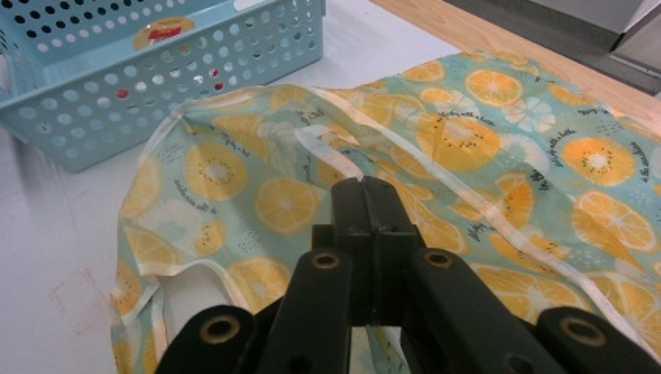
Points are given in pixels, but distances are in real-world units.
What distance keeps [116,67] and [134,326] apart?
18.6 cm

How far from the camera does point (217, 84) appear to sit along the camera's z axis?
0.318 metres

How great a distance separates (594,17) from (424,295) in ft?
5.701

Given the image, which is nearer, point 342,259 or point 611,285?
point 342,259

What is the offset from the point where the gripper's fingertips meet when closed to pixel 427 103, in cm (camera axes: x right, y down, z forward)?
(7.7, -8.0, 18.6)

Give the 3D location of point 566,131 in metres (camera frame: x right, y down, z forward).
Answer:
(0.193, -0.045, 0.274)

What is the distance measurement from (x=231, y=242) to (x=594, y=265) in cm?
23.7

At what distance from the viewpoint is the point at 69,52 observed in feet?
1.291

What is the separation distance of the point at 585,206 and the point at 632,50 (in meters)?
1.578

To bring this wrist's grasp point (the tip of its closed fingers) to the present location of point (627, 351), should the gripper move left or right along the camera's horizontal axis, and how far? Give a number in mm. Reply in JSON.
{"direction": "right", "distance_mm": 37}

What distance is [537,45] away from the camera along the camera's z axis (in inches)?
15.29

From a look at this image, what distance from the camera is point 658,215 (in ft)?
0.753

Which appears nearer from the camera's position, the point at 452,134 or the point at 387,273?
the point at 387,273

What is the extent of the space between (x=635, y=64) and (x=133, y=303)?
1.744 meters

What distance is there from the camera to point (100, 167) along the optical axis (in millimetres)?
298

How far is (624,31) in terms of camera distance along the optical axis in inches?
49.60

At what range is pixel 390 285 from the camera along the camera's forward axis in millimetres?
81

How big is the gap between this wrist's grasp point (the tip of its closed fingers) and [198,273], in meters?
0.164

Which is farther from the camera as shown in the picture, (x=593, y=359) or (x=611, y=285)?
(x=611, y=285)

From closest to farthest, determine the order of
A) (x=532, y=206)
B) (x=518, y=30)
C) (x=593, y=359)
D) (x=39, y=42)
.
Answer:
(x=593, y=359) → (x=532, y=206) → (x=39, y=42) → (x=518, y=30)

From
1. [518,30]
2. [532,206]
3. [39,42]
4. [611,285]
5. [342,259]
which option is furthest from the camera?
[518,30]

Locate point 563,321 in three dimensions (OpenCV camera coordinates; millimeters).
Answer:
(40, 23, 58)

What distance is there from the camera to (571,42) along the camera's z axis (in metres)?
1.387

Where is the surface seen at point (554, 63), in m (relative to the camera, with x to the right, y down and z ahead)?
(0.245, -0.135, 0.367)

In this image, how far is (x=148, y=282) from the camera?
220 millimetres

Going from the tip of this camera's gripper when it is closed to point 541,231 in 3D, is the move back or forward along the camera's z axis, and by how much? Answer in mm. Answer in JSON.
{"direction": "forward", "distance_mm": 119}

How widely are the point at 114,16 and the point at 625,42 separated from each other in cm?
176.2
